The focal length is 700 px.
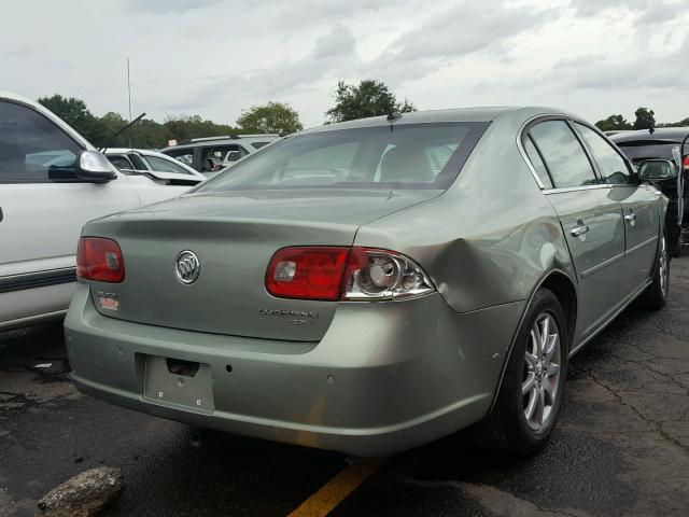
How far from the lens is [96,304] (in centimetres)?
278

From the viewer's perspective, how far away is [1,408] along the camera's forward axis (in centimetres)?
370

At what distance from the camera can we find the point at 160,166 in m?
10.9

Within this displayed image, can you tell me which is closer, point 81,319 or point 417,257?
point 417,257

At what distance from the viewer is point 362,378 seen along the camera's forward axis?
2.10m

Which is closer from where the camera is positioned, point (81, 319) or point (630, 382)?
point (81, 319)

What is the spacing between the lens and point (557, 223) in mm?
3055

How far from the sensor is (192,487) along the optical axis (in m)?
2.70

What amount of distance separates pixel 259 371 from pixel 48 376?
2.57 meters

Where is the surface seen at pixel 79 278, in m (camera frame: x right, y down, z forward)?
(-1.08, 0.08, 2.87)

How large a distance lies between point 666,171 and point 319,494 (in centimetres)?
337

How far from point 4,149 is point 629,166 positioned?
3.97 metres

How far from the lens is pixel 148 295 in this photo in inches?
101

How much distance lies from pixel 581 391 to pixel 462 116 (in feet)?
5.13

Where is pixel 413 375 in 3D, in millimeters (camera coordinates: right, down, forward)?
(214, 360, 2168)

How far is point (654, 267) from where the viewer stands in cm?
492

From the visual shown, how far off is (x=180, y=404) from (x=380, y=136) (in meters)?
1.55

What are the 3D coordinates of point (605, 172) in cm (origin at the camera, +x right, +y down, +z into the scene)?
(153, -50, 412)

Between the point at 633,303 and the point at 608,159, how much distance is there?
4.89ft

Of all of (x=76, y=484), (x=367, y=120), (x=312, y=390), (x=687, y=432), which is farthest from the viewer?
(x=367, y=120)

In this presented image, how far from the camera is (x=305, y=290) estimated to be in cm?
223

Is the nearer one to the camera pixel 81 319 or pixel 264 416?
pixel 264 416

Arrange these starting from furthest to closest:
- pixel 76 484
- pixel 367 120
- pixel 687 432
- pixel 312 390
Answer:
pixel 367 120, pixel 687 432, pixel 76 484, pixel 312 390
